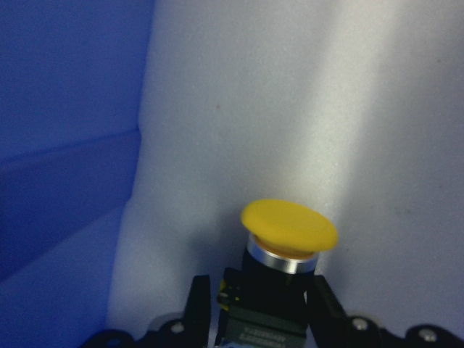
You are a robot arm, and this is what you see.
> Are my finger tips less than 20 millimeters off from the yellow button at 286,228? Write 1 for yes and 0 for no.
0
